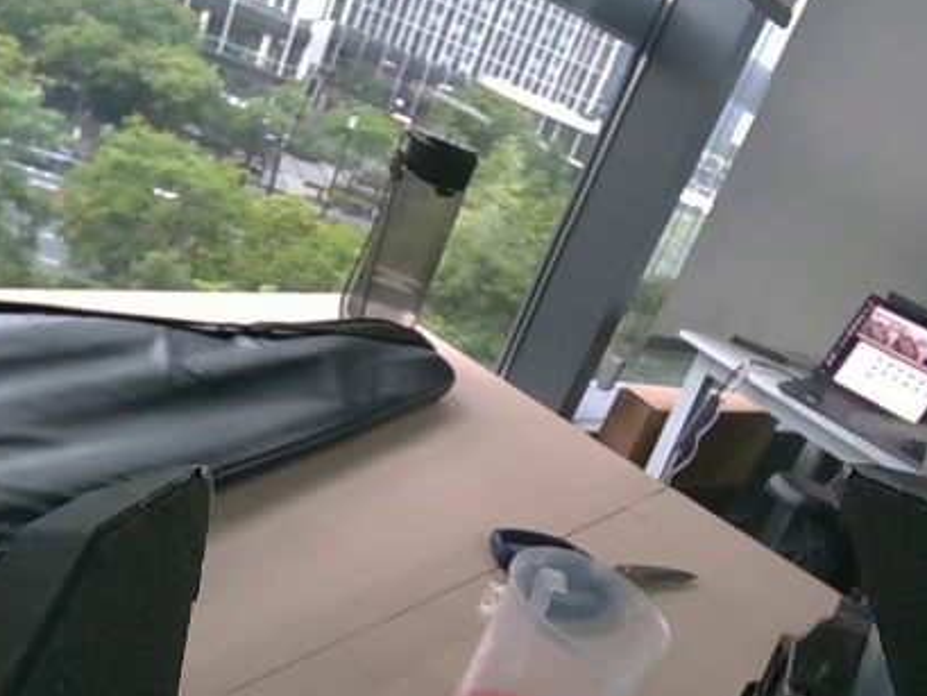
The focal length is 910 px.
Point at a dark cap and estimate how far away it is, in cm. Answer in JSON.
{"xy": [436, 159], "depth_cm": 77.6}
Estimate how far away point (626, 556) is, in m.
0.634
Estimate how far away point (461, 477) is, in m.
0.633
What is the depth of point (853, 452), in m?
1.334
